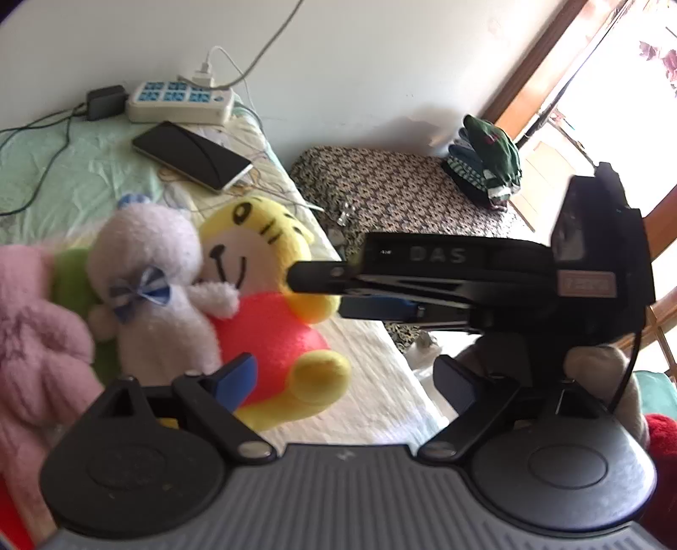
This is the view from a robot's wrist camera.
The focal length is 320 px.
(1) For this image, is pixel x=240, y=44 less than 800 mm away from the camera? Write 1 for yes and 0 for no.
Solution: 1
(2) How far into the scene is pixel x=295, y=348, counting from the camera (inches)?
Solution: 7.3 in
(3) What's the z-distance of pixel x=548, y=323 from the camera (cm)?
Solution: 12.6 cm
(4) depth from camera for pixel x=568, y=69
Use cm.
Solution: 82.6 cm
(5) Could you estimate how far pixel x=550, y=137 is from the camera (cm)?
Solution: 155.2 cm
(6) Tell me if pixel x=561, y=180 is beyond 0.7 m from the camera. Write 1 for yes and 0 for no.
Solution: 1
